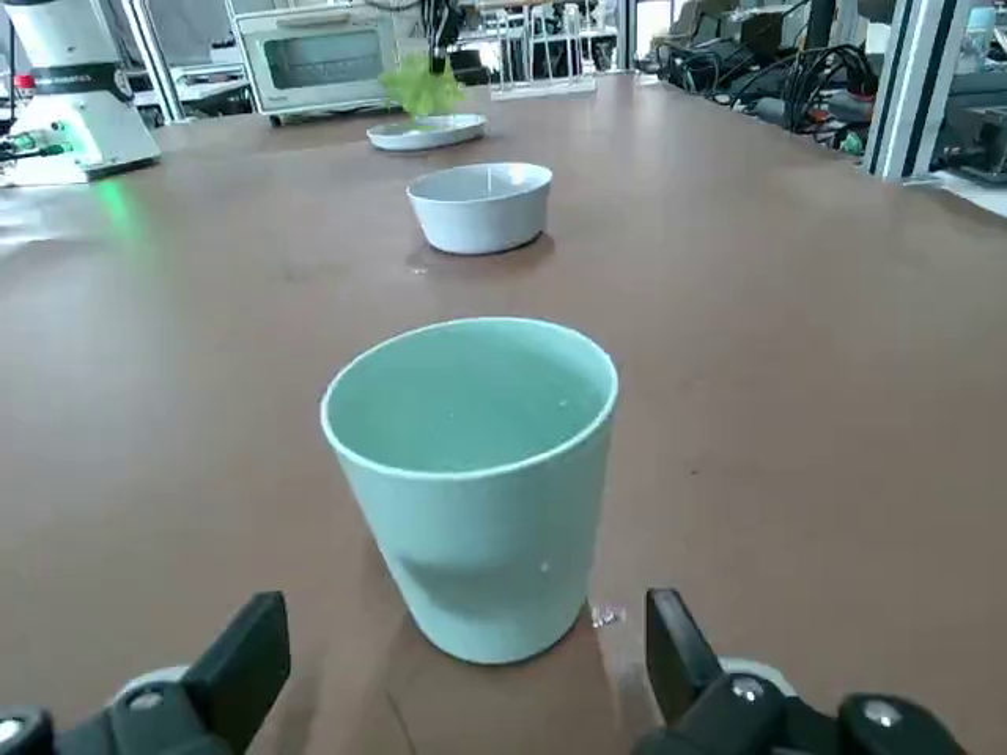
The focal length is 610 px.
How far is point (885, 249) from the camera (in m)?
0.421
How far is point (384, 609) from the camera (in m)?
0.201
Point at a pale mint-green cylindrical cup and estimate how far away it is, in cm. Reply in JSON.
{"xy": [474, 486], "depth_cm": 13.0}
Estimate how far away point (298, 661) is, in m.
0.187
